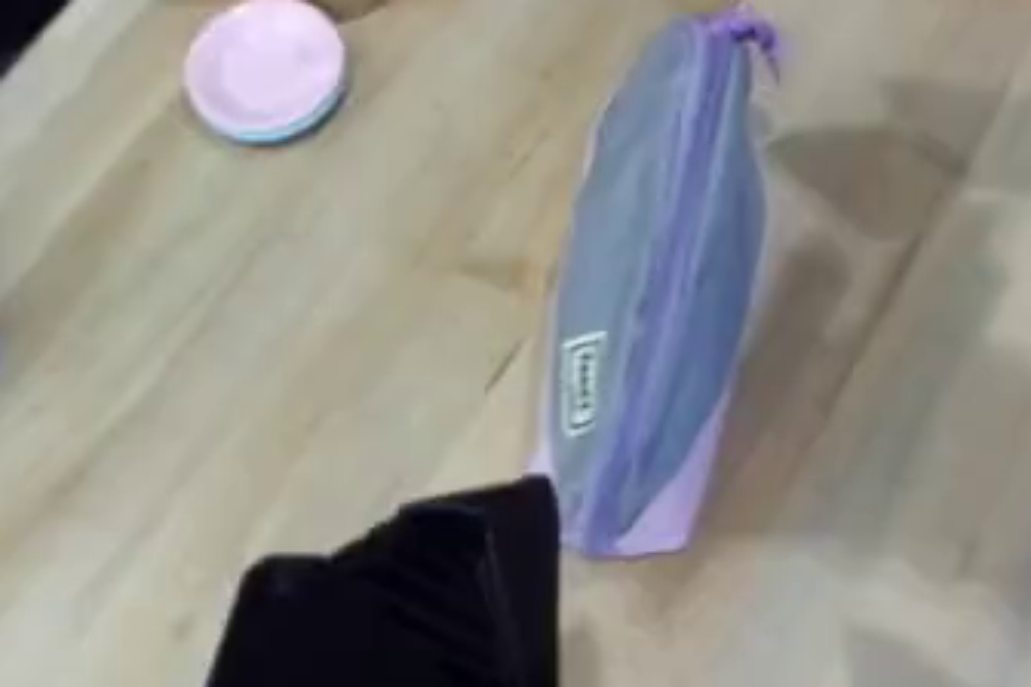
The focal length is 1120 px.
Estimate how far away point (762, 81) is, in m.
0.547
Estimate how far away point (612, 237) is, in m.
0.432
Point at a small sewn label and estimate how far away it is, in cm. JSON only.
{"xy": [581, 351], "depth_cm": 43.4}
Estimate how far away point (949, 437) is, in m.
0.475
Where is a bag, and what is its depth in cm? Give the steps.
Pixel: (658, 280)
Edge pixels: (602, 553), (709, 18)
Span in the image = √((709 − 602)² + (553 − 18)²) = 546 px
True span ≈ 21.8 cm
Distance = focal length × true span / span in the image = 1120 × 21.8 / 546 = 44.7 cm
